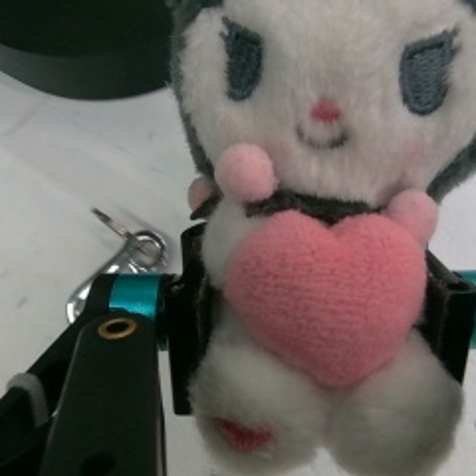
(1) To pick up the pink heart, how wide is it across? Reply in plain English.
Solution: I'd say 2.9 centimetres.
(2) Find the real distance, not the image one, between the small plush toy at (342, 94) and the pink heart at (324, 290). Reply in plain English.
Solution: About 2.9 centimetres apart.
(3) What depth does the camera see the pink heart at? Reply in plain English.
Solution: Looks like 6.4 centimetres.
